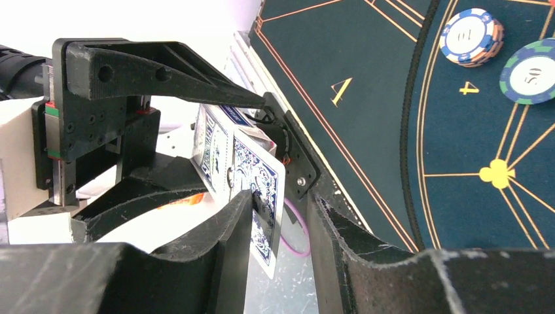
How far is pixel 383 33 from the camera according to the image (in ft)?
1.046

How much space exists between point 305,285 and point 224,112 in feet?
1.263

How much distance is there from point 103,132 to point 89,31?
1.534 feet

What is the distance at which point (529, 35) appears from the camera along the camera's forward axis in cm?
21.1

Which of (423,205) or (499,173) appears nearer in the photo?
(499,173)

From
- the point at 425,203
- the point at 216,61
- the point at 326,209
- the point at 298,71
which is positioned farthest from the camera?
the point at 216,61

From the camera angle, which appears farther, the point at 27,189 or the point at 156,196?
the point at 156,196

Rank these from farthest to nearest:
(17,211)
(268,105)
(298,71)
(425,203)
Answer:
1. (268,105)
2. (298,71)
3. (425,203)
4. (17,211)

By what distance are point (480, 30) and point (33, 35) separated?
0.639 meters

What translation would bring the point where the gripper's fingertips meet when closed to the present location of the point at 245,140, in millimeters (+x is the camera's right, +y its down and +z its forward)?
(-18, -37, 2)

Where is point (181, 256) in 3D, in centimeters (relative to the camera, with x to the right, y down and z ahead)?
(-2.4, 2.3, 6.8)

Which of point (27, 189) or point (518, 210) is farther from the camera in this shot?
point (518, 210)

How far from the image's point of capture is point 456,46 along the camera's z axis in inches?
9.24

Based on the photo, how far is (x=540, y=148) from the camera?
21.0 cm

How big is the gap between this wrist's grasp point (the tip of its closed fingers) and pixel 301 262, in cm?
35.8

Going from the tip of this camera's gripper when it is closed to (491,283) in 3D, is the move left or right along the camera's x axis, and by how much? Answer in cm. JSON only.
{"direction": "right", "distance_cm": 2.5}

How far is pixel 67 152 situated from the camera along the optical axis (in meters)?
0.143

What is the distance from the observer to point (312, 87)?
1.403 feet

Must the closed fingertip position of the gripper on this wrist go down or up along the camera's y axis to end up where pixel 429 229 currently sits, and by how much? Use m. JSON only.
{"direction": "down", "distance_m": 0.044}

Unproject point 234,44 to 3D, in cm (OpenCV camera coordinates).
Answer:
(-10.7, -25.8, 63.0)

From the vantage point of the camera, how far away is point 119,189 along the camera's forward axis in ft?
0.615

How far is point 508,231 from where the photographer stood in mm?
231

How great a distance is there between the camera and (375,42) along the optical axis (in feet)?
1.078

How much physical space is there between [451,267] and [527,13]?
273 mm

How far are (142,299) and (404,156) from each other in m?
0.306

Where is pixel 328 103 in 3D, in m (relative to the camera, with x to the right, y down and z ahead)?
(0.064, -0.081, 0.403)

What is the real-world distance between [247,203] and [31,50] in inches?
23.54
